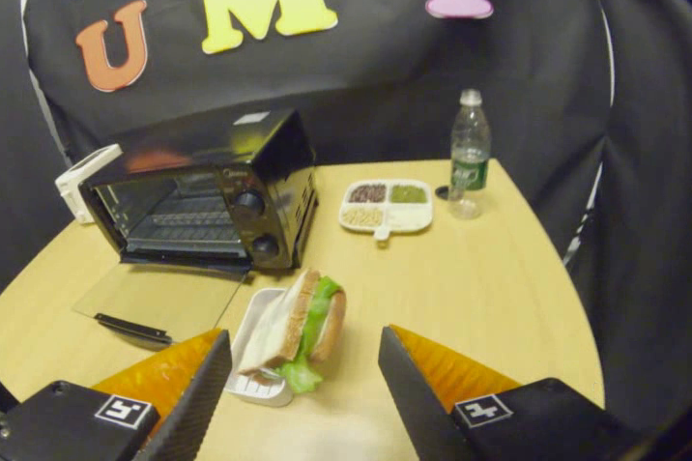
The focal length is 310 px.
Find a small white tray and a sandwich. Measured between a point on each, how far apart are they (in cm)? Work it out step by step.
Small white tray: at (405, 216), depth ≈ 49.7 cm
Sandwich: at (298, 328), depth ≈ 21.9 cm
Difference in the image plane ≈ 19.6 cm
Depth difference = 49.7 - 21.9 = 27.8 cm
Distance = √(difference in the image plane² + depth difference²) = √(19.6² + 27.8²) = 34.0 cm
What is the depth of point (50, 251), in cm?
66.2
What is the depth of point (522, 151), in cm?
62.9
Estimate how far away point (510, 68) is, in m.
0.523
